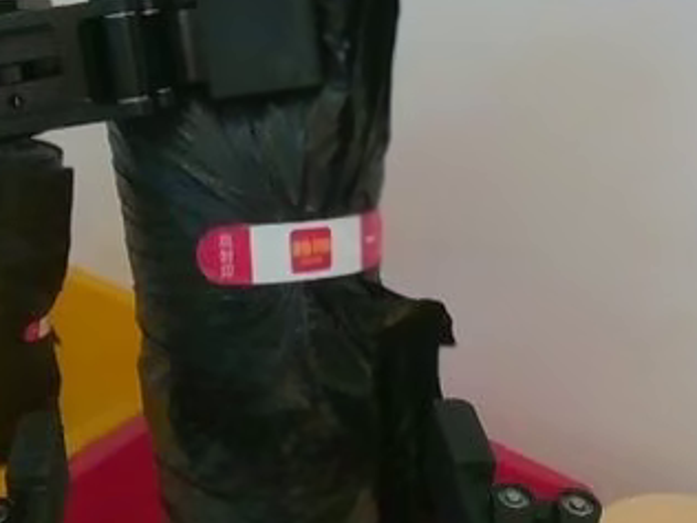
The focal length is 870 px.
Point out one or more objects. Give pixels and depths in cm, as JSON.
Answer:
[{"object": "red-and-white label", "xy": [290, 250], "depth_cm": 14.7}]

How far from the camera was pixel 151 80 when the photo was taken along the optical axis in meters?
0.134

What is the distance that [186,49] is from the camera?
13.5 cm

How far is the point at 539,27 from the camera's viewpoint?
40.3cm

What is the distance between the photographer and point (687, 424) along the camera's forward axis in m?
0.431

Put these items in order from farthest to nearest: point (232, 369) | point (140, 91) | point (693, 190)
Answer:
point (693, 190) > point (232, 369) > point (140, 91)

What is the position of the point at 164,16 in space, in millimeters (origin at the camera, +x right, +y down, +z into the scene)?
(-29, -39, 134)

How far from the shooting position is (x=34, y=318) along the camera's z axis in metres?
0.383

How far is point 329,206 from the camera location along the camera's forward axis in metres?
0.148

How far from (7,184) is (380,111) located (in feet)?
0.796

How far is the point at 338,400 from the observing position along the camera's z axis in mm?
158

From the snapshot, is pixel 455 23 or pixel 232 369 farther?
pixel 455 23

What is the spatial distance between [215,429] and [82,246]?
0.412 m

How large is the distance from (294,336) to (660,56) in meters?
0.293

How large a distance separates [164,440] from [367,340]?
44 millimetres

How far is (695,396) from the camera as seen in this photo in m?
0.425

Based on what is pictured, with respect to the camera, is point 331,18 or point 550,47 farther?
point 550,47

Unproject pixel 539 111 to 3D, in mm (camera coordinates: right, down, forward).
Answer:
(86, -69, 414)
